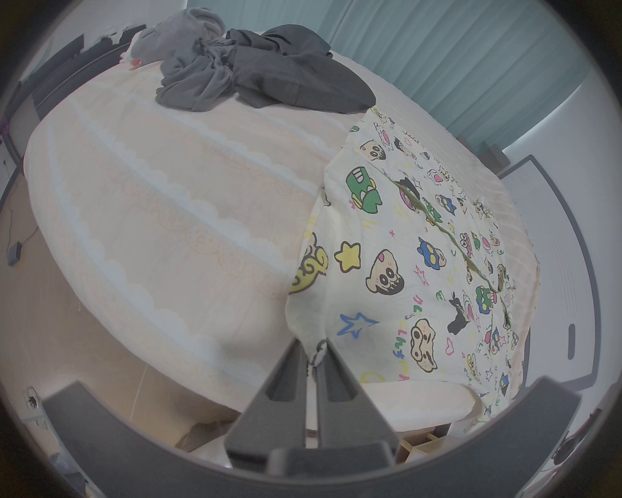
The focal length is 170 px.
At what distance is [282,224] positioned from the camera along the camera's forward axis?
13.1 centimetres

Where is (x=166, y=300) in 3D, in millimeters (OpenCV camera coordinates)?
(-92, 33, 85)

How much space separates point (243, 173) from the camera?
13.6 centimetres

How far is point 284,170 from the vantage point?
6.02 inches

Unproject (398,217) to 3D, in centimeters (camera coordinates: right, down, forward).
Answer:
(9.2, -3.4, 16.2)

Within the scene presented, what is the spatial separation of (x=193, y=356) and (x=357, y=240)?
13.5cm

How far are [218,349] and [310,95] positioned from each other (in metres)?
0.307

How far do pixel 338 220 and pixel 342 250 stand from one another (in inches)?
0.85

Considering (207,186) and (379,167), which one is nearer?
(207,186)

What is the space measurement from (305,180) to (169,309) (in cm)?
15.4

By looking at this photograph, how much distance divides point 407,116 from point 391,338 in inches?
26.51

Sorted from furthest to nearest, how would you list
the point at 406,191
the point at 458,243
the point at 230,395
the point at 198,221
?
1. the point at 458,243
2. the point at 406,191
3. the point at 198,221
4. the point at 230,395

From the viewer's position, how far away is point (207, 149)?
0.431 feet

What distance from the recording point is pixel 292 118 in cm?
19.2

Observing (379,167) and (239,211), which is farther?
(379,167)

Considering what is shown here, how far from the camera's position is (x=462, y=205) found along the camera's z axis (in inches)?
11.31

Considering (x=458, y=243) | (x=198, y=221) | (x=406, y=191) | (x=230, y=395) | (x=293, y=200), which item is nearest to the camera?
(x=230, y=395)

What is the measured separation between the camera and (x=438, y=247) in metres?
0.181

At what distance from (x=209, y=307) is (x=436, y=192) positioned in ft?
1.208

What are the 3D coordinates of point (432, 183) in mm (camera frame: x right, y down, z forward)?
(233, -125, 264)

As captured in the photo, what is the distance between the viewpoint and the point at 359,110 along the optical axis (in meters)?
0.269

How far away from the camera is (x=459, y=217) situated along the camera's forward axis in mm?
260

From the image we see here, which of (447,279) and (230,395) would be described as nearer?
(230,395)
